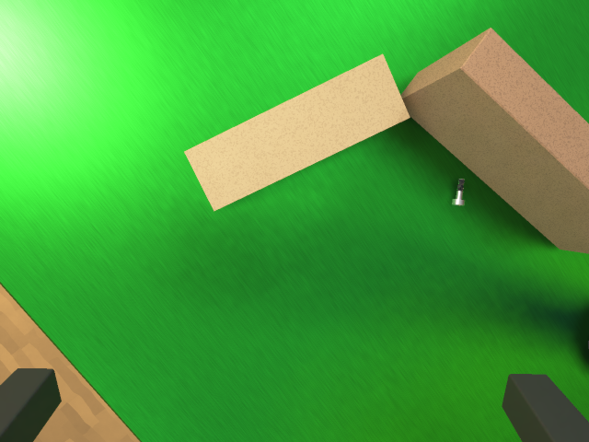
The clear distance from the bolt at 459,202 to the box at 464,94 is 1.1 centimetres.
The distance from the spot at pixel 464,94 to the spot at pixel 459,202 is 10.2 centimetres.
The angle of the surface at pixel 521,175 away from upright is 0 deg.
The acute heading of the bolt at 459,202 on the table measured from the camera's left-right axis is 83 deg.
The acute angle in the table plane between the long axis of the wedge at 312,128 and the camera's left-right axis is 26 deg.
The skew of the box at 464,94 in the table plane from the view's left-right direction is 38 deg.
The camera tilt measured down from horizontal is 79 deg.
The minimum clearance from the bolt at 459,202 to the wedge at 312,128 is 7.0 centimetres.
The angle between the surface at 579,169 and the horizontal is 1 deg.
